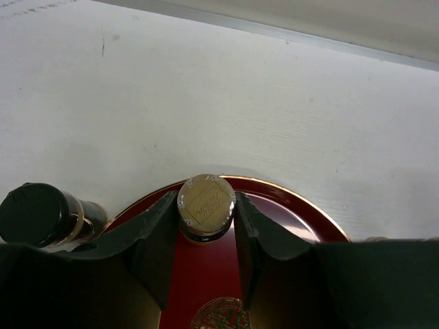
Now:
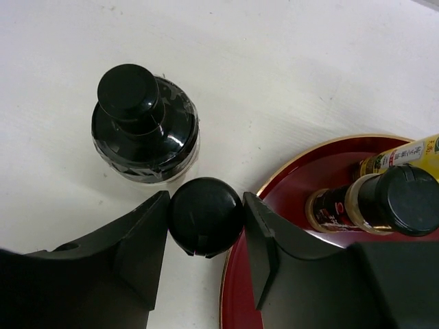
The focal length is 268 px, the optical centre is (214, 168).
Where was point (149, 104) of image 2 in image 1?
moved
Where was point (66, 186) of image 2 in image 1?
out of view
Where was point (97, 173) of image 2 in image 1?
out of view
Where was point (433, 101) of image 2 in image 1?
[258, 123]
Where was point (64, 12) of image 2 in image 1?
out of view
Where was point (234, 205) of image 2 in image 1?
moved
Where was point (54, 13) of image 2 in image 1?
out of view
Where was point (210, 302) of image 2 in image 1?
out of view
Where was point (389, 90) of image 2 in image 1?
[213, 123]
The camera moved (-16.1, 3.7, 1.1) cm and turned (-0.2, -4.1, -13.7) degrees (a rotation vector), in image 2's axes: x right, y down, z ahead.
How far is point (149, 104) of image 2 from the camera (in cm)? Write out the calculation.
Same point in image 1: it moved, so can't triangulate
Depth ≈ 11.0 cm
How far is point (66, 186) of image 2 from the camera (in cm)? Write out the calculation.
Same point in image 1: out of view, so can't triangulate
Depth ≈ 23.6 cm
